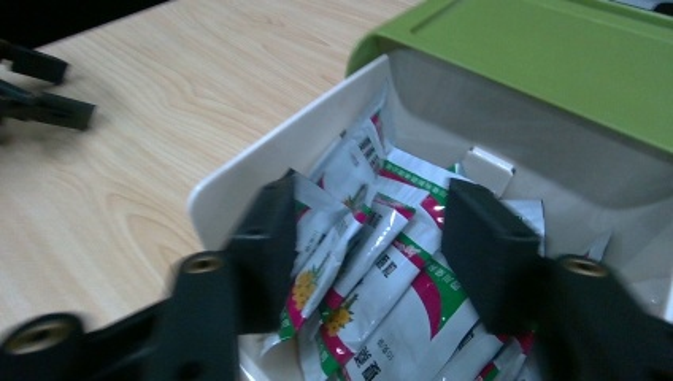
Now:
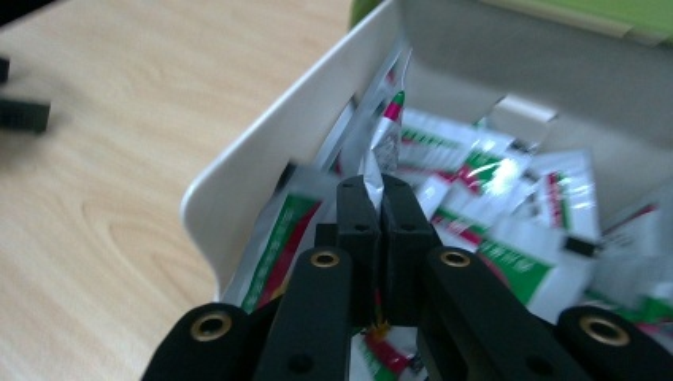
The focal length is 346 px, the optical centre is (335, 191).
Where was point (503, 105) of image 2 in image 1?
[472, 155]
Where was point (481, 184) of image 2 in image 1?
[444, 219]
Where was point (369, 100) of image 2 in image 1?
[352, 135]
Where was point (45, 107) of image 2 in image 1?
[90, 108]
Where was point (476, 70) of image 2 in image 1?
[452, 123]
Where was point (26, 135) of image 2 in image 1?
[70, 131]
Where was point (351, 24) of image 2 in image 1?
[347, 73]
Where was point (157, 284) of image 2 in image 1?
[161, 271]
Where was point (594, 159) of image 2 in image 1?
[546, 210]
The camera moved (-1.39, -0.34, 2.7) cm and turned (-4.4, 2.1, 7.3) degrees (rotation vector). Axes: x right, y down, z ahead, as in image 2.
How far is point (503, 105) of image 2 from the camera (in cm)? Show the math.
In image 1: (472, 155)
Lens distortion: small
Corrected for the turn = (472, 155) rotated by (4.4, -2.1, -7.3) degrees = (452, 112)
Shift in x = 452 - 503 = -51 px
Pixels from centre = 452 - 335 = 117 px
Depth = (focal length * move right - pixels from centre * move ahead) / shift = (346 * (-1.39) - 117 * 2.7) / (-51) = (-480.94 - 315.9) / (-51) = -796.84 / (-51) = 15.6 cm
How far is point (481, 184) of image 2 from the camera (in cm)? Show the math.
In image 1: (444, 219)
Lens distortion: small
Corrected for the turn = (444, 219) rotated by (4.4, -2.1, -7.3) degrees = (431, 179)
Shift in x = 431 - 481 = -50 px
Pixels from centre = 431 - 335 = 96 px
Depth = (focal length * move right - pixels from centre * move ahead) / shift = (346 * (-1.39) - 96 * 2.7) / (-50) = (-480.94 - 259.2) / (-50) = -740.14 / (-50) = 14.8 cm
